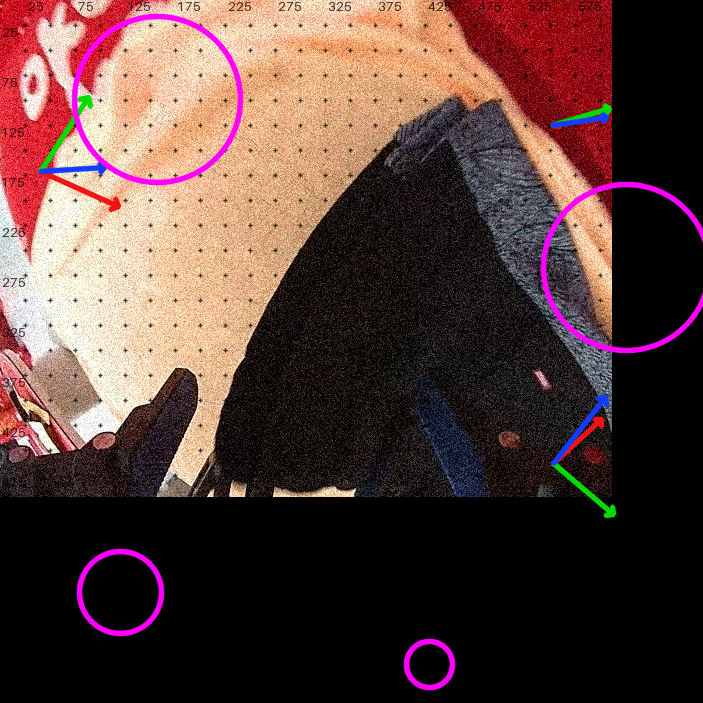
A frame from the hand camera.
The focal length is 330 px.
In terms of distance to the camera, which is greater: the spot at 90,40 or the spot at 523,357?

the spot at 90,40

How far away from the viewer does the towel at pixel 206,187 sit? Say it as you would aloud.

eighteen centimetres

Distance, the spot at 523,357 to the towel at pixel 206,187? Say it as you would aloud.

twenty centimetres

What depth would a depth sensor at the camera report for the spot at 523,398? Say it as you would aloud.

fifteen centimetres

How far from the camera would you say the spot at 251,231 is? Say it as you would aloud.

eighteen centimetres

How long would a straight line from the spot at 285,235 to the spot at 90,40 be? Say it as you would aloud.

twenty-six centimetres

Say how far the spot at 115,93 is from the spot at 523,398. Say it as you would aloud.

thirty-one centimetres

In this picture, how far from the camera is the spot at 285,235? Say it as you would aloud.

seventeen centimetres

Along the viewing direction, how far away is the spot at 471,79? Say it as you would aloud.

twelve centimetres

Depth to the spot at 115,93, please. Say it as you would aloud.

seventeen centimetres

